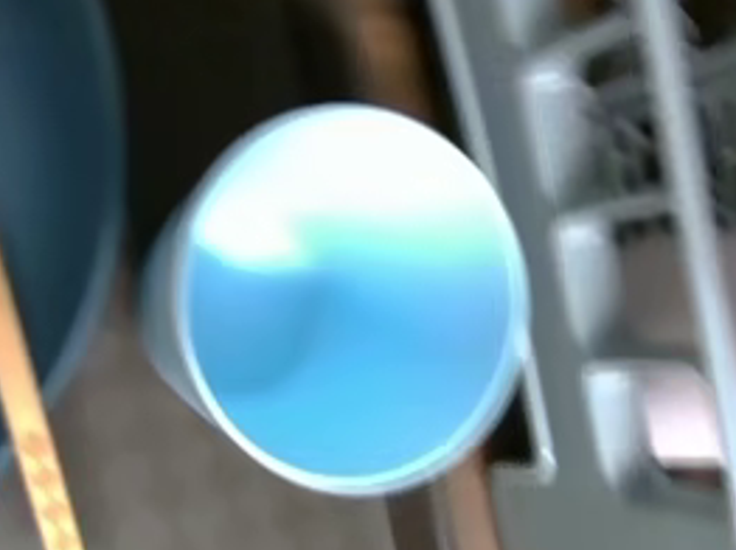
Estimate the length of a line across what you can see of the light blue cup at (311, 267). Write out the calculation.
Physical span ≈ 7.8 cm
Endpoints: (202, 180), (496, 415)
Span in the image = √((496 − 202)² + (415 − 180)²) = 376 px
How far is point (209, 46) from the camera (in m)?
0.248
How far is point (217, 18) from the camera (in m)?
0.248
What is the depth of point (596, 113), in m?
0.230
